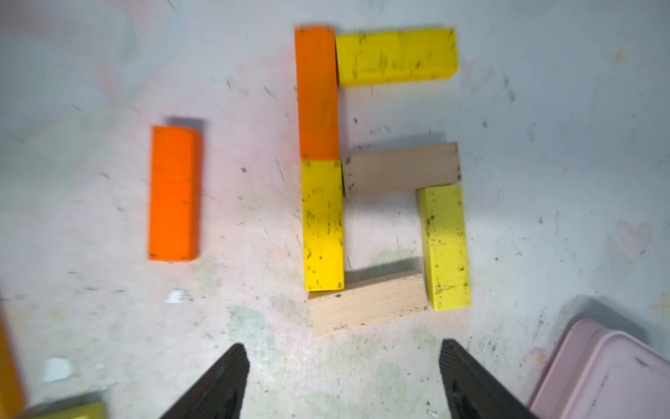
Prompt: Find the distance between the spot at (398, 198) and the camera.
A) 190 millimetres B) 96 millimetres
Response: A

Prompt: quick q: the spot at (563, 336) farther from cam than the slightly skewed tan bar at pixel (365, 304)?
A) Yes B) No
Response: A

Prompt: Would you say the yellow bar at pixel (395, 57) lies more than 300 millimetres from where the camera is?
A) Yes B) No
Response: B

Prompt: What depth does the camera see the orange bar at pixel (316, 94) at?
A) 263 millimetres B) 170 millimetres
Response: B

